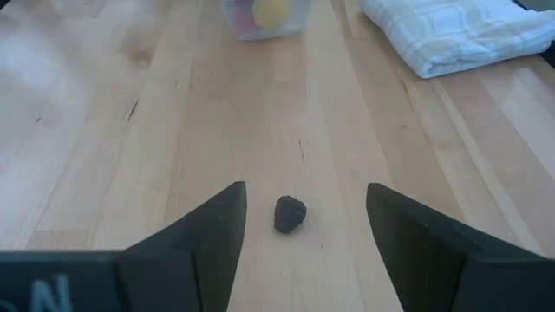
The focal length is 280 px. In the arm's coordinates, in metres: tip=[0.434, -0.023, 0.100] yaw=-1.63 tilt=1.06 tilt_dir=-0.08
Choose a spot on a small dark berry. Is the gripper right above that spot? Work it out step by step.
Small dark berry: at (290, 213)
Going straight down, the gripper lands at: (290, 284)
Offset right in the image ≈ 0.000 m
Offset up in the image ≈ 0.045 m
Image right, in the arm's axes = (cos(yaw), sin(yaw)) = (cos(-1.63), sin(-1.63)) = (-0.059, -0.998)
Image up, in the arm's axes = (-sin(yaw), cos(yaw)) = (0.998, -0.059)
Move = offset right × image right + offset up × image up = 0.000 × (-0.059, -0.998) + 0.045 × (0.998, -0.059) = (0.045, -0.003) m
Target = tip + move = (0.434, -0.023) + (0.045, -0.003) = (0.479, -0.026) m
Length of the move = √(0.045² + (-0.003)²) = 0.045 m
Lined up (within 0.02 m)? 0.045 ≥ 0.02, so no
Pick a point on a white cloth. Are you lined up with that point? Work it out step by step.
White cloth: at (452, 35)
Going straight down, the gripper lands at: (290, 284)
Offset right in the image ≈ 0.181 m
Offset up in the image ≈ 0.242 m
Image right, in the arm's axes = (cos(yaw), sin(yaw)) = (cos(-1.63), sin(-1.63)) = (-0.059, -0.998)
Image up, in the arm's axes = (-sin(yaw), cos(yaw)) = (0.998, -0.059)
Move = offset right × image right + offset up × image up = 0.181 × (-0.059, -0.998) + 0.242 × (0.998, -0.059) = (0.231, -0.195) m
Target = tip + move = (0.434, -0.023) + (0.231, -0.195) = (0.665, -0.218) m
Length of the move = √(0.231² + (-0.195)²) = 0.302 m
Lined up (within 0.02 m)? 0.302 ≥ 0.02, so no
